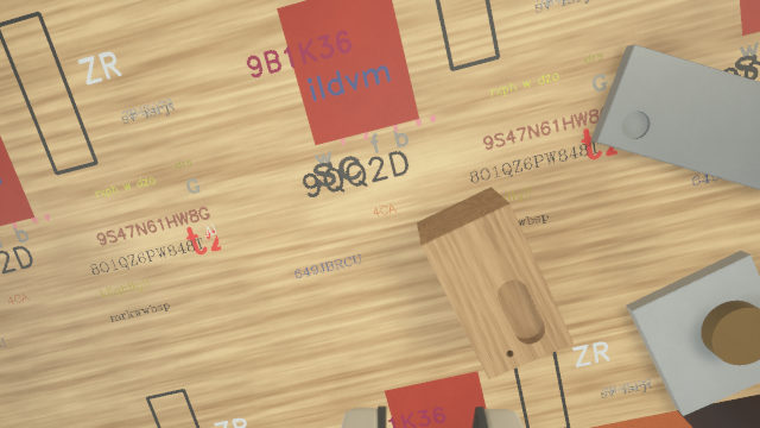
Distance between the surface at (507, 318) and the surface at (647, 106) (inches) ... 6.5
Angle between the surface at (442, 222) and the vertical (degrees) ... 0
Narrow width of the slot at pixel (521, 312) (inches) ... 0.8
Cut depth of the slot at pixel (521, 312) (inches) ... 0.3
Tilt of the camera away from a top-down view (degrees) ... 13
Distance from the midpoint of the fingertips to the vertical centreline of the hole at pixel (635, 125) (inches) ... 6.3
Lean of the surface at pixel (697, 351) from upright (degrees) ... 90
